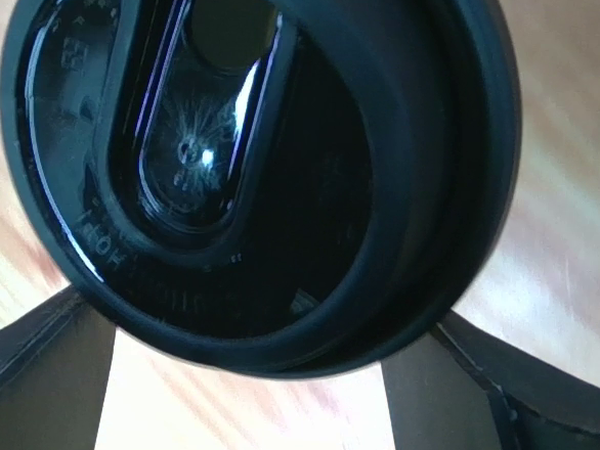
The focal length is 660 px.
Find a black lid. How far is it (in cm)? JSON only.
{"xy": [260, 94], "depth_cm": 9.0}
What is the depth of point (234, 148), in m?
0.095
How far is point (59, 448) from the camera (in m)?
0.107
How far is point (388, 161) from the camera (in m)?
0.082
